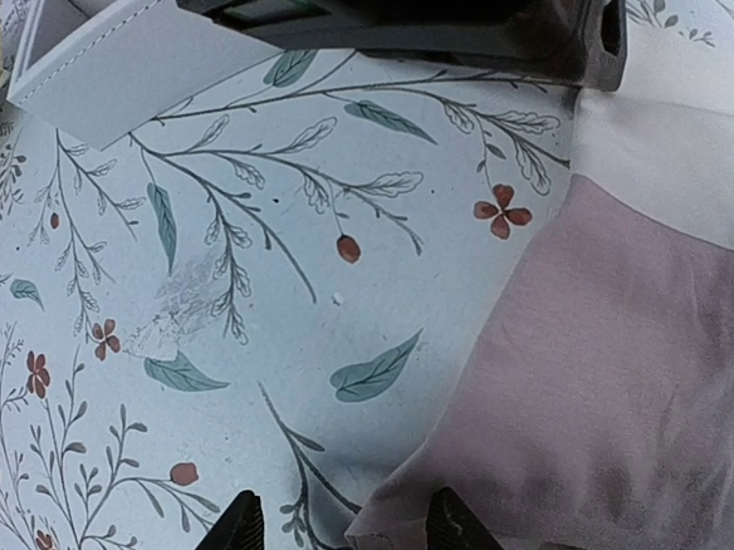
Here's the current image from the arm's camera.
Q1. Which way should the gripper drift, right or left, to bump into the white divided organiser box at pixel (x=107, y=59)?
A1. left

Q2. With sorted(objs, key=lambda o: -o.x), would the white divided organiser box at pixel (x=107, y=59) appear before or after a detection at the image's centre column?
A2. after

